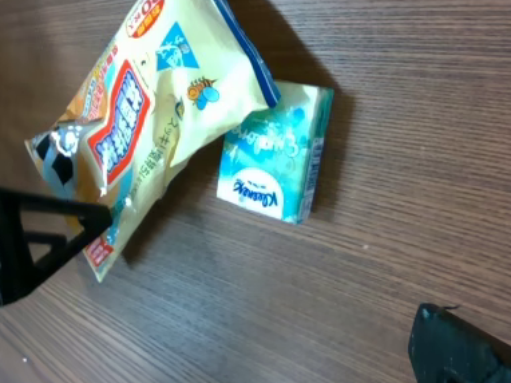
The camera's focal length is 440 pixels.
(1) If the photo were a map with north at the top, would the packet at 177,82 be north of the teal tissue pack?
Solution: yes
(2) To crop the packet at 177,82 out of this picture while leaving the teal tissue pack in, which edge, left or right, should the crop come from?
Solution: left
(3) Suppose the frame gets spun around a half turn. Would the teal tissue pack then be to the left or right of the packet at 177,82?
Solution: left
